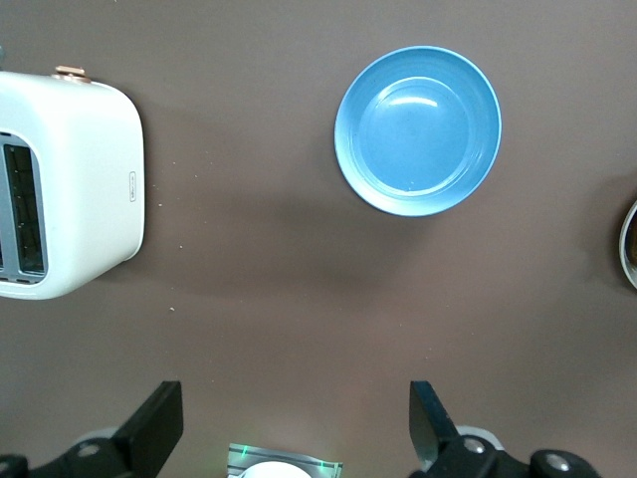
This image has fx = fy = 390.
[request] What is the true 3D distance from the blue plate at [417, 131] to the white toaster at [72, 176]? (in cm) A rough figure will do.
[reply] Roughly 39 cm.
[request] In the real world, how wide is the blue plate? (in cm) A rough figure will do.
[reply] I'd put it at 20 cm.
